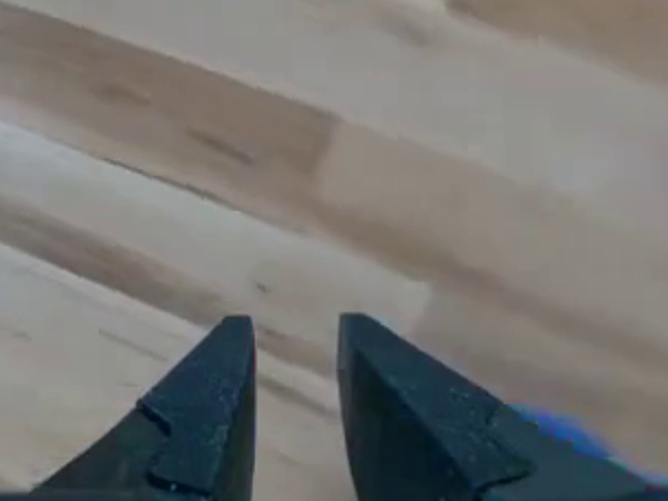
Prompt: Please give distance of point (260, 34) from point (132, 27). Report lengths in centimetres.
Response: 4.8 centimetres

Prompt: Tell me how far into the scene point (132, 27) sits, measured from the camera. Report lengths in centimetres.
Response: 25.3 centimetres

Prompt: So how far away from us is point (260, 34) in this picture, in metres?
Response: 0.250 metres

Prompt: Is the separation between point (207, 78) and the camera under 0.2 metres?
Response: nope

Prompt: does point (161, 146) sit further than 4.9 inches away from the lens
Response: yep

